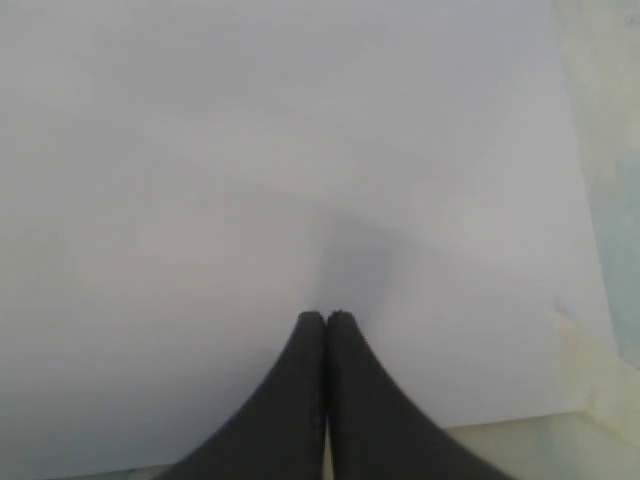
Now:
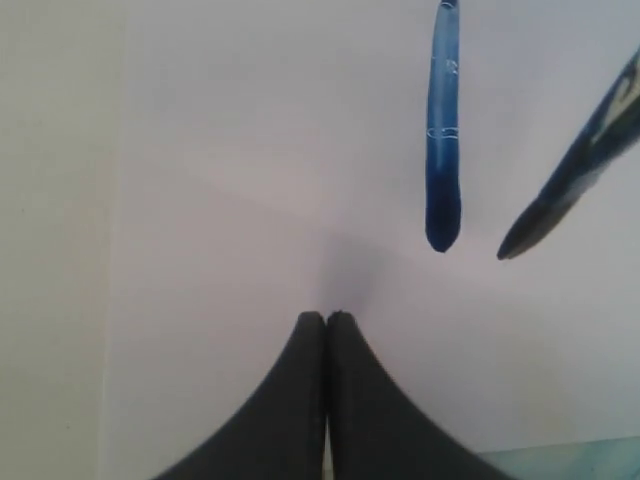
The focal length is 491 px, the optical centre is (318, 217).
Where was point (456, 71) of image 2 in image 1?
out of view
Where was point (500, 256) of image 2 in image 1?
out of view
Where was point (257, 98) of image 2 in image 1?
out of view
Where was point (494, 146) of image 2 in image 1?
out of view
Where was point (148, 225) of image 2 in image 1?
out of view
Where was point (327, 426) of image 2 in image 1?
on the gripper
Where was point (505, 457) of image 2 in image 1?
out of view
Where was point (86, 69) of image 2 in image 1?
out of view
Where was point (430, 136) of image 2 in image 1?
out of view
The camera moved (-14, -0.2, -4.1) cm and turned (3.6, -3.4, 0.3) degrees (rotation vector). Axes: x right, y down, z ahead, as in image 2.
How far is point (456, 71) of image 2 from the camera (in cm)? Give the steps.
Same point in image 1: out of view, so can't triangulate
Depth by eye ≈ 18.1 cm
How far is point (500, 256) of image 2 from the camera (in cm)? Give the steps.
Same point in image 1: out of view, so can't triangulate
Depth by eye ≈ 16.0 cm
